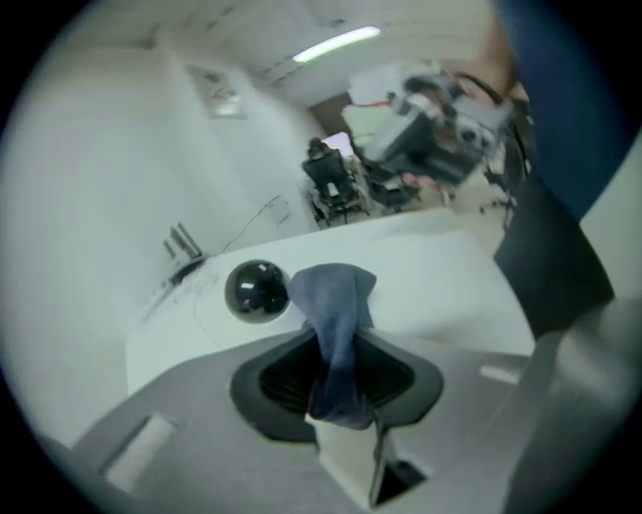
Which one is farther, camera-wise: the spot at pixel 194,201 or the blue cloth at 337,301?
[a] the blue cloth at 337,301
[b] the spot at pixel 194,201
Answer: [b] the spot at pixel 194,201
distance camera the spot at pixel 417,171
[a] 149 millimetres
[b] 98 millimetres
Answer: [a] 149 millimetres
Relative to the camera, is the spot at pixel 281,118 nearer than the spot at pixel 408,272?
[a] No
[b] Yes
Answer: [a] No
Q: distance between the blue cloth at 337,301 and the spot at pixel 417,171?
[a] 335 millimetres
[b] 657 millimetres
[c] 171 millimetres
Answer: [c] 171 millimetres
